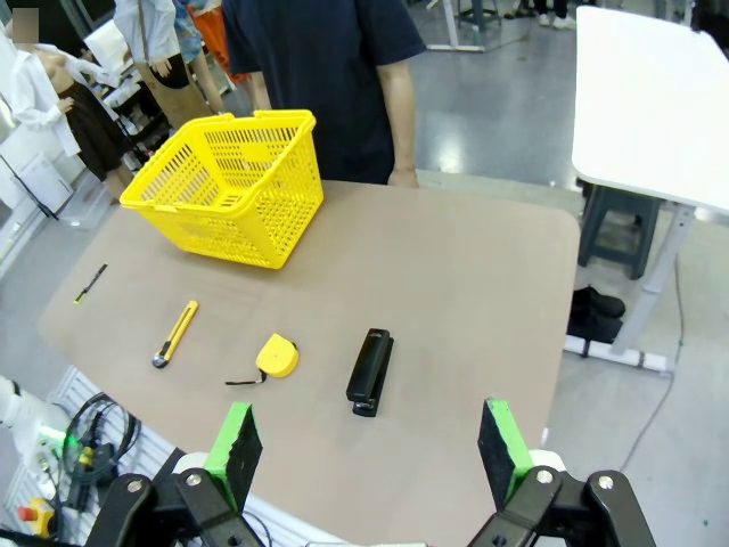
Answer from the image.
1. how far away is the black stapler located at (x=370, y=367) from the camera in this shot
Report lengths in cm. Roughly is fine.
That's 53 cm.
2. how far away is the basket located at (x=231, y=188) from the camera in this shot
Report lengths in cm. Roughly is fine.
That's 91 cm.
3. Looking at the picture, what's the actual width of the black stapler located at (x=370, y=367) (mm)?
Around 40 mm across.
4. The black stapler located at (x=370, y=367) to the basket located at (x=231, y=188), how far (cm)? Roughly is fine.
Somewhere around 59 cm.
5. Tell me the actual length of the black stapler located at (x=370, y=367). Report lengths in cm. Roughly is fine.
Around 12 cm, longest side.
